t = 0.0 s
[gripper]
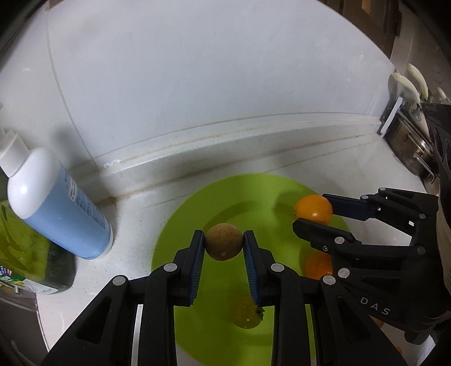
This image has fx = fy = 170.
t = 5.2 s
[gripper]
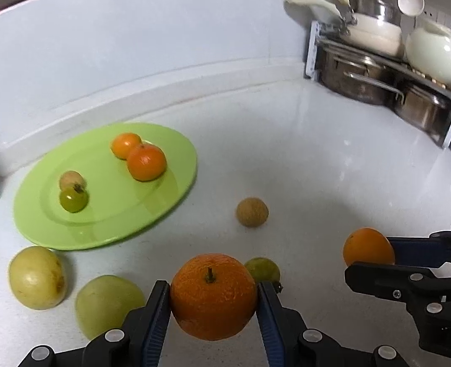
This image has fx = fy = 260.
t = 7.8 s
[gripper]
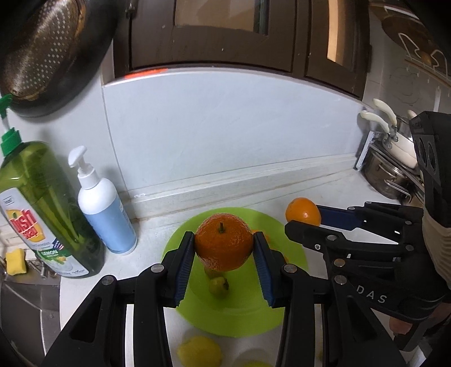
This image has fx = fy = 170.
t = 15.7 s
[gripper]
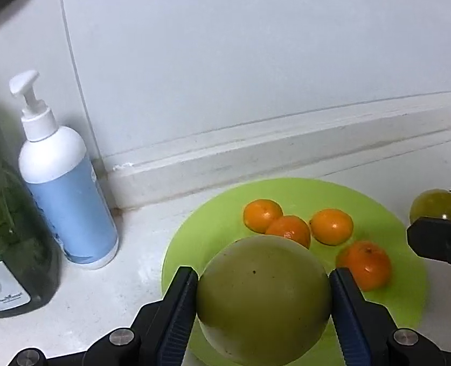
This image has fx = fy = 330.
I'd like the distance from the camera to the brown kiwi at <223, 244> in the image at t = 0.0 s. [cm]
10.4
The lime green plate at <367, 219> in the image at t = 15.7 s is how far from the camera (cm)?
29.2
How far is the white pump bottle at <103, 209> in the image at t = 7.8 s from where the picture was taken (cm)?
17.7
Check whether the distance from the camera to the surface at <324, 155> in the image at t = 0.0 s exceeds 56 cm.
no
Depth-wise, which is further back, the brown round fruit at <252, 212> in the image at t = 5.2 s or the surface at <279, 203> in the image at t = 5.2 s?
surface at <279, 203> in the image at t = 5.2 s
